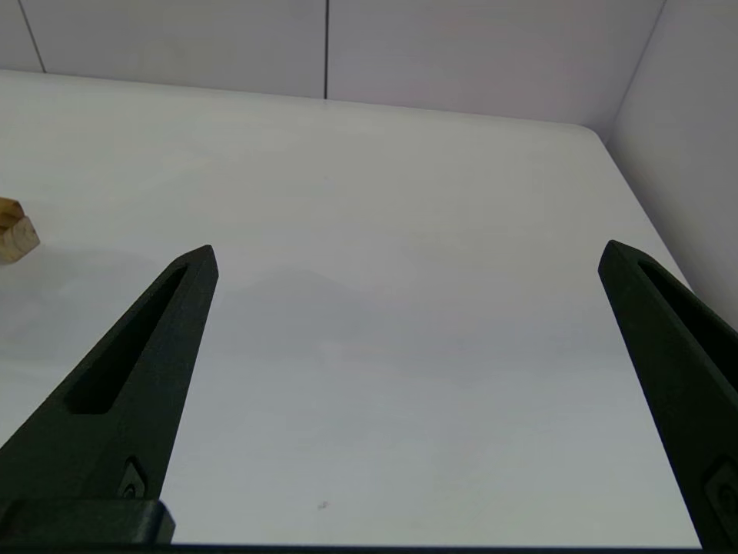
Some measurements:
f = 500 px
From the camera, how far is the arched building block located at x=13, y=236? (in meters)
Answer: 0.376 meters
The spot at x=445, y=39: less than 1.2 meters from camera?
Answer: yes
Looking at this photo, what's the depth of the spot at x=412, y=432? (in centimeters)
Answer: 29.8 centimeters
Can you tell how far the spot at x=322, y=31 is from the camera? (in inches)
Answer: 23.9 inches
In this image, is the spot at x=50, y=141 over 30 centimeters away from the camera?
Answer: yes
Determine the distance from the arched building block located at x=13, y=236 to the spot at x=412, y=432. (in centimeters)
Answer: 33.4 centimeters
